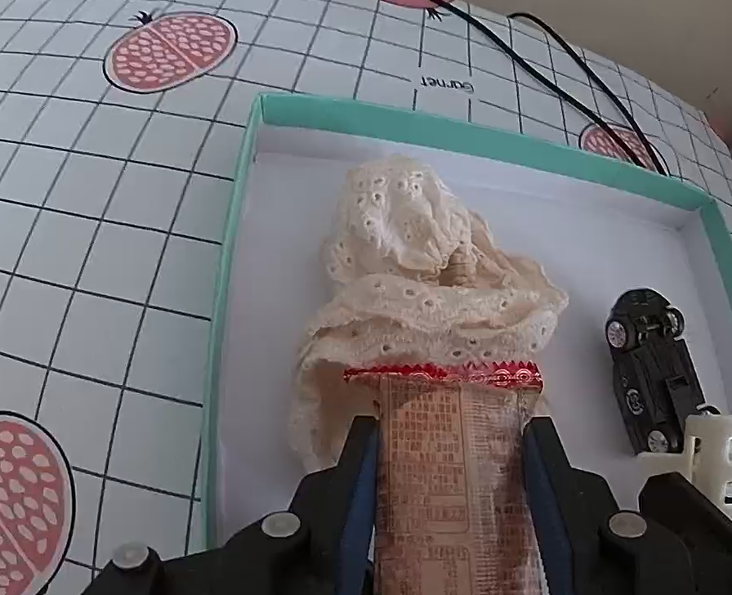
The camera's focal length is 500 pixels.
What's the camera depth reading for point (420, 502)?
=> 10.4 cm
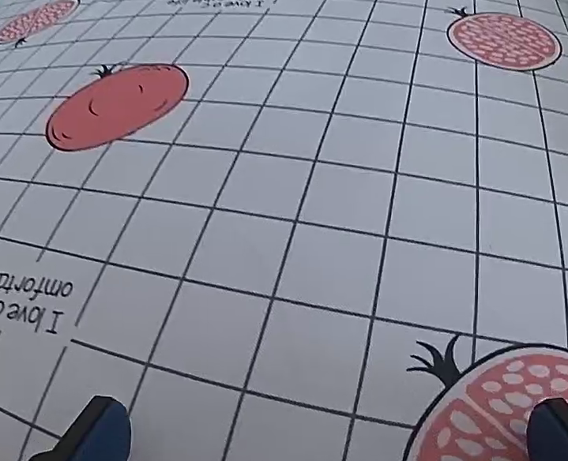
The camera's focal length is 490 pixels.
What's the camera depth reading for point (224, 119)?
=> 19.5 cm
